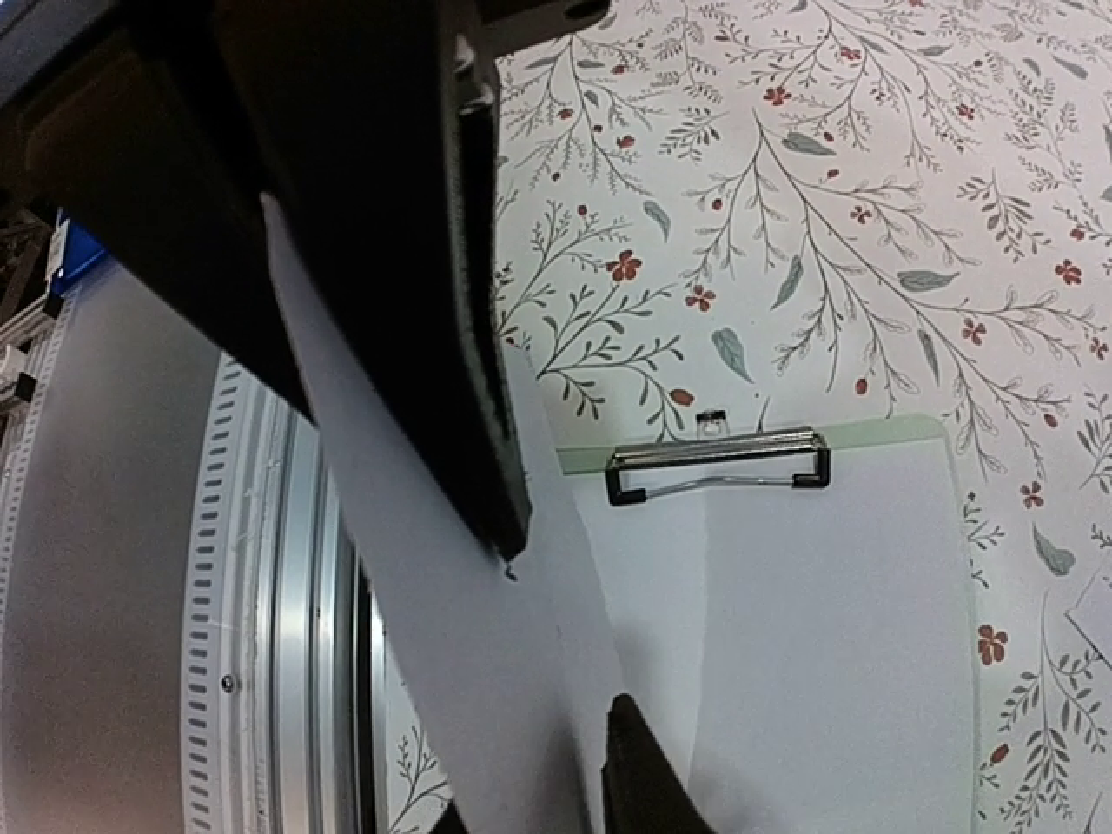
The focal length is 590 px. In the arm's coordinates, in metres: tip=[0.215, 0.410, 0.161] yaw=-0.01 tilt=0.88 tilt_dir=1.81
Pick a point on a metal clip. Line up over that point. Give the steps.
Metal clip: at (801, 442)
Spot straight below the gripper: (671, 681)
Error right in the image ~ 0.065 m
Error up in the image ~ 0.097 m
Image right, in the arm's axes = (cos(yaw), sin(yaw)) = (cos(-0.01), sin(-0.01)) = (1.000, -0.010)
Image up, in the arm's axes = (-sin(yaw), cos(yaw)) = (0.010, 1.000)
Move = error right * image right + error up * image up = 0.065 * (1.000, -0.010) + 0.097 * (0.010, 1.000) = (0.066, 0.096) m
Target = tip + move = (0.215, 0.410) + (0.066, 0.096) = (0.281, 0.506) m
Distance to move = sqrt(0.066**2 + 0.096**2) = 0.116 m
Lined up to begin with (within 0.02 m)? 0.116 >= 0.02, so no
